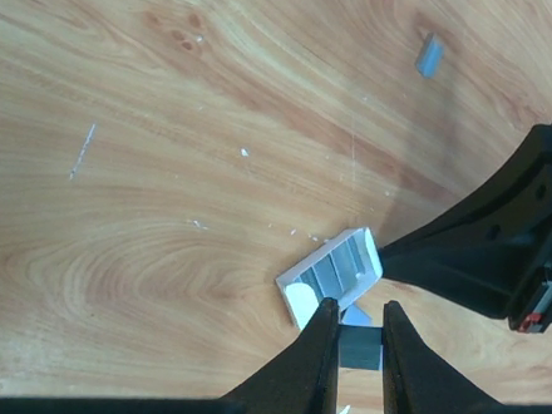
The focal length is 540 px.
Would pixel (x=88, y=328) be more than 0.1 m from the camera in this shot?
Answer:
Yes
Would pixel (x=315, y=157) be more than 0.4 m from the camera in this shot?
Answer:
No
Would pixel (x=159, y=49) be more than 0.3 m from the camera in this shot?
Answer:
No
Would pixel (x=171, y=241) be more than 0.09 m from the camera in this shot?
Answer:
Yes
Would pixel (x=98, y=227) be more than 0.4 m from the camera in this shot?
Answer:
No
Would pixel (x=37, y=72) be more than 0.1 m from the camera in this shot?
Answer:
Yes
